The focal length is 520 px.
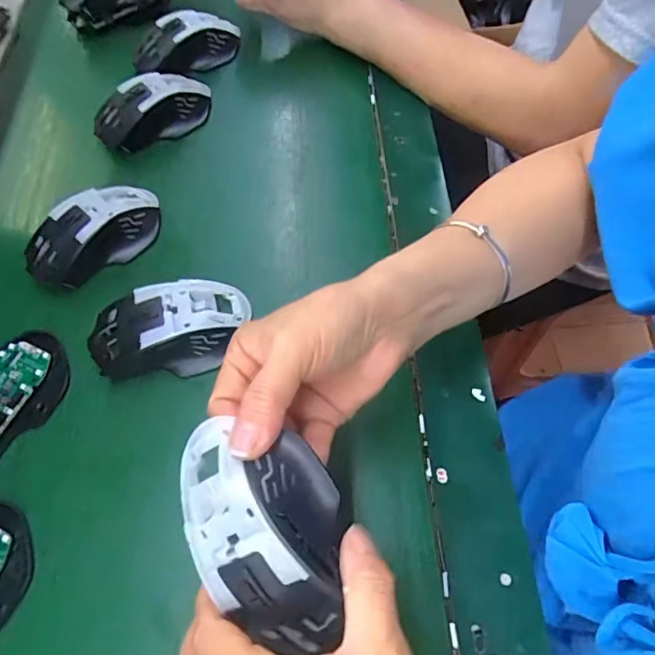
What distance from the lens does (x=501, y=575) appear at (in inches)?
12.03

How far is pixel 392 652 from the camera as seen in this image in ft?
0.641

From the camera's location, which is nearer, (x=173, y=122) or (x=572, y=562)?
(x=572, y=562)

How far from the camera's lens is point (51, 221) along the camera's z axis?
420mm

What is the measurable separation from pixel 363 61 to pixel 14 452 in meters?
0.476

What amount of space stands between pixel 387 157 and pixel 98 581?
396mm

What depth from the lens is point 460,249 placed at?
30.9 centimetres

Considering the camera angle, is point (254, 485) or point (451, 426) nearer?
point (254, 485)

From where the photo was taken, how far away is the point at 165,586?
1.019 ft

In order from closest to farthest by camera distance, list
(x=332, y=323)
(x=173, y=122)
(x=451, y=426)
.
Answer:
(x=332, y=323), (x=451, y=426), (x=173, y=122)

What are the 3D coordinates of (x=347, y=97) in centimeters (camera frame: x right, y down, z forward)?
(2.1, -24.5, 55.4)

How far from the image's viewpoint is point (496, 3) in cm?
117.5

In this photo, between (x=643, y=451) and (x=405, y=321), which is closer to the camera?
(x=643, y=451)

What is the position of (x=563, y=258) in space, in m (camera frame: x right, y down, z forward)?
(0.160, -0.046, 0.353)

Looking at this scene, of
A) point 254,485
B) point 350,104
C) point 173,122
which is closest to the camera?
point 254,485

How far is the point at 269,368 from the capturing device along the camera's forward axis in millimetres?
239

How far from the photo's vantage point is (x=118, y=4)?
0.582 meters

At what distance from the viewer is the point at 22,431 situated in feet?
1.200

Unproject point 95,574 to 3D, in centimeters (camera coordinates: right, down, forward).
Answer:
(-14.2, 15.1, 31.9)

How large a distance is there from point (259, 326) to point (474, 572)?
0.194 m

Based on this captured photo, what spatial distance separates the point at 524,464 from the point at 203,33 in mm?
523

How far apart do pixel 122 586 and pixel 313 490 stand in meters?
0.165

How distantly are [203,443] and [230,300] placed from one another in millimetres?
170
